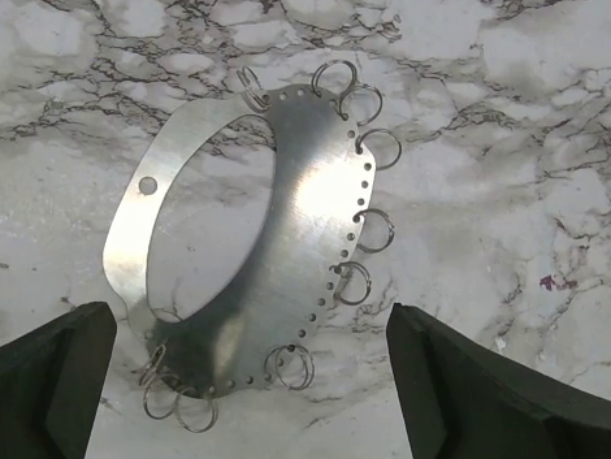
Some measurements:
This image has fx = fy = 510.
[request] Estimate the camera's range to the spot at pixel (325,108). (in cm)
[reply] 27.3 centimetres.
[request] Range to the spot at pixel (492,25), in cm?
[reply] 29.9 centimetres.
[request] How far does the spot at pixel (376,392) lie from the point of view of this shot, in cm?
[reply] 27.7 centimetres.
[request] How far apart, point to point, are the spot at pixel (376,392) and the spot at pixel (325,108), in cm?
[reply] 15.5 centimetres.
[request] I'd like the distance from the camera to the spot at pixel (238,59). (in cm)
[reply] 26.3 centimetres.
